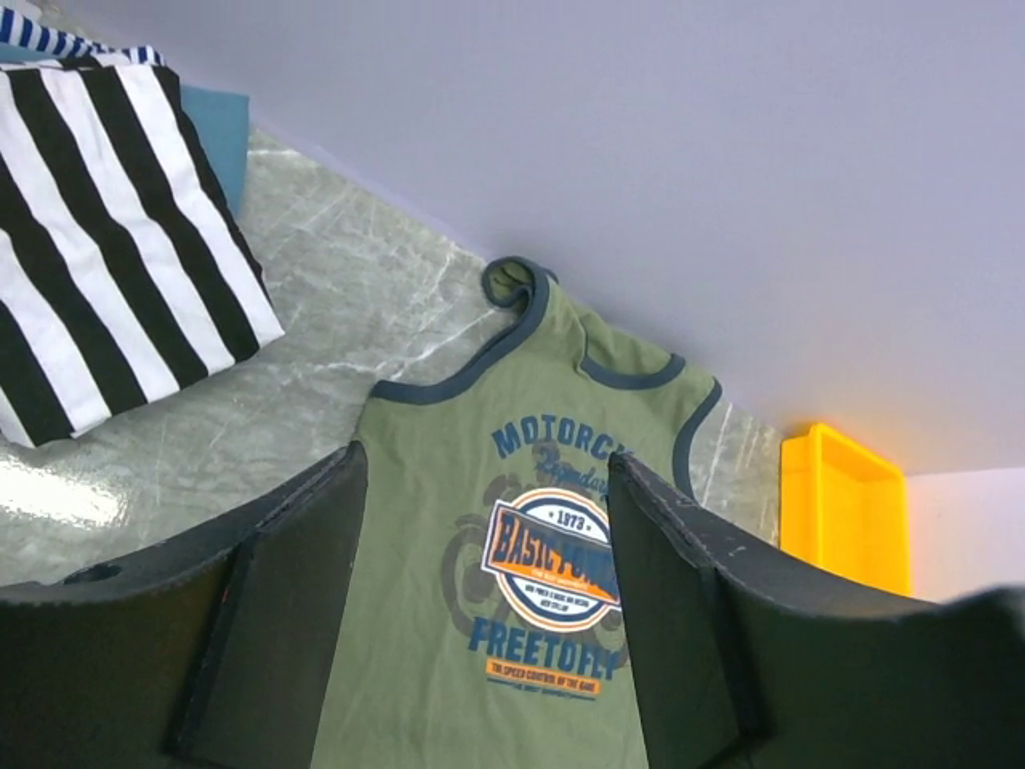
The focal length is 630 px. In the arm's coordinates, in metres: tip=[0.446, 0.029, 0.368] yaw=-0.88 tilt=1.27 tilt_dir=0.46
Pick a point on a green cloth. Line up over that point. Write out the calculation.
Green cloth: at (482, 656)
Spot straight below the gripper: (190, 541)
Offset right in the picture ≈ 0.239 m
Offset up in the picture ≈ -0.080 m
Picture right, in the arm's axes = (cos(yaw), sin(yaw)) = (cos(-0.88), sin(-0.88)) = (0.637, -0.771)
Picture up, in the arm's axes = (-sin(yaw), cos(yaw)) = (0.771, 0.637)
Move = offset right × picture right + offset up × picture up = 0.239 × (0.637, -0.771) + (-0.080) × (0.771, 0.637) = (0.091, -0.235) m
Goal = tip + move = (0.446, 0.029) + (0.091, -0.235) = (0.537, -0.206) m
Distance to move = √(0.091² + (-0.235)²) = 0.252 m
Lined up to begin with (within 0.02 m)? 0.252 ≥ 0.02, so no
